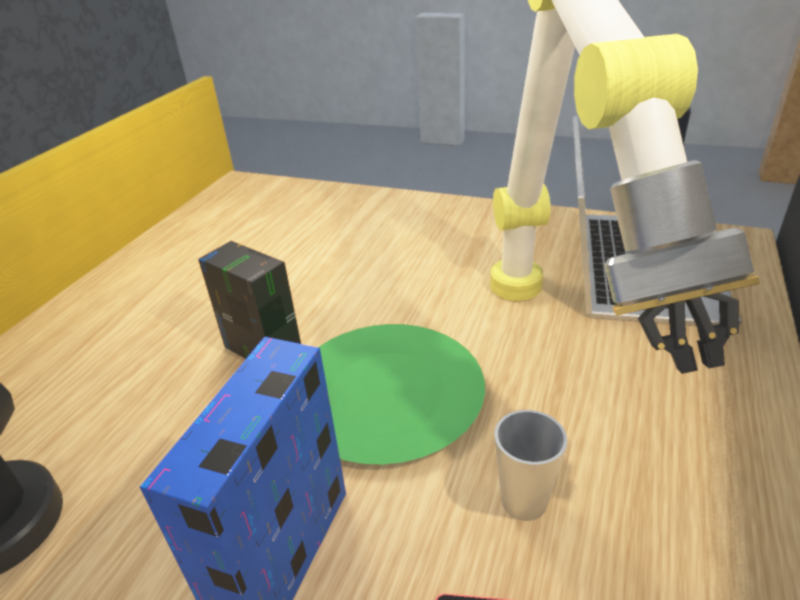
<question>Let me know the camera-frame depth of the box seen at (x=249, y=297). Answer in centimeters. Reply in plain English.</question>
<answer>It's 76.0 cm away.</answer>
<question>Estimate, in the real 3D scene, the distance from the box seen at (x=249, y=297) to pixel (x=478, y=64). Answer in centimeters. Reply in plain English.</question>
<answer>It's about 320.6 cm.</answer>
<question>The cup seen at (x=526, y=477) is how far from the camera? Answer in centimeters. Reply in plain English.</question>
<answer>The cup seen at (x=526, y=477) sits about 57.0 cm away.</answer>
